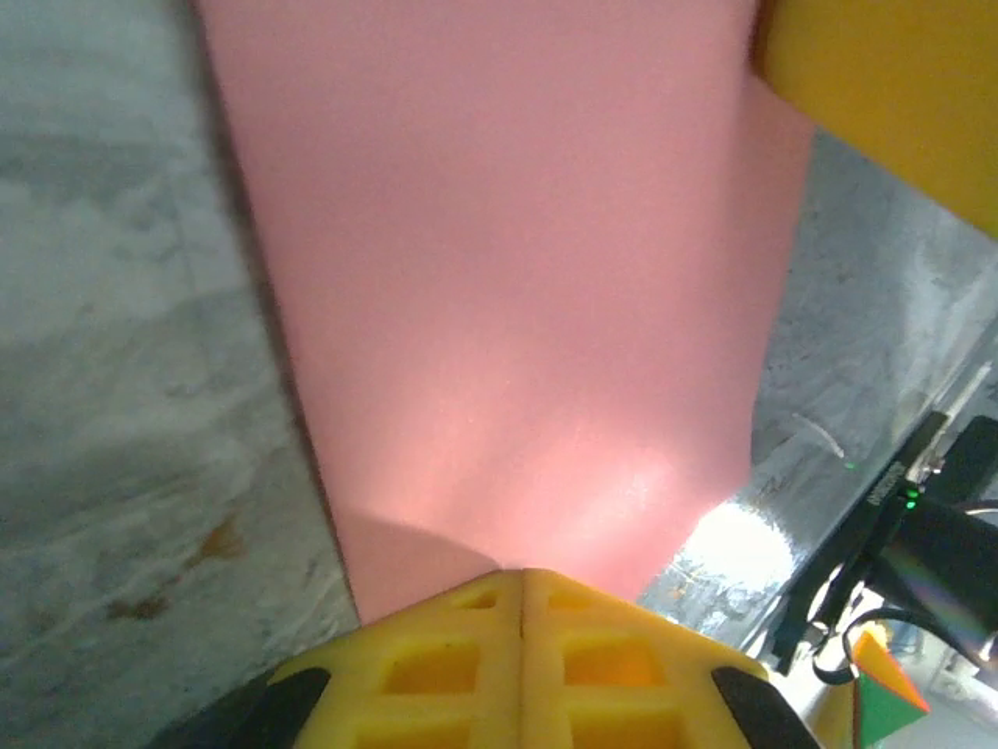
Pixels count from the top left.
the paper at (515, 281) z distance from camera: 6.8 cm.
